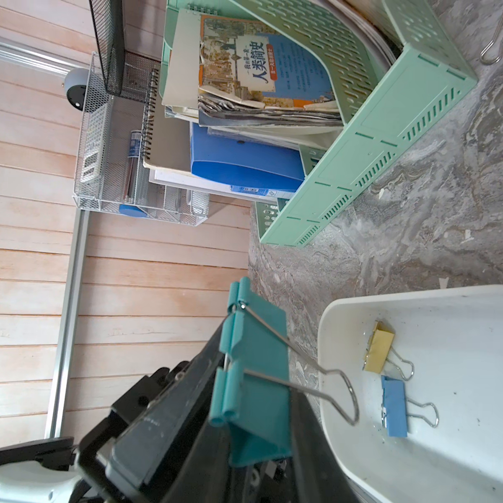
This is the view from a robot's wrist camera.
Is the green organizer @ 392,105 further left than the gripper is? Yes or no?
No.

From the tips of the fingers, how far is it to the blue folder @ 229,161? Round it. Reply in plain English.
The blue folder @ 229,161 sits 29 cm from the gripper's fingertips.

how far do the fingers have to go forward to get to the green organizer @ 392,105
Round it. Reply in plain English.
The remaining forward travel before the fingers are even with the green organizer @ 392,105 is 24 cm.

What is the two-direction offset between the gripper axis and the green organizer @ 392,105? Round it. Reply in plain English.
The sideways and vertical offset from the gripper's axis to the green organizer @ 392,105 is 12 cm to the right and 8 cm up.

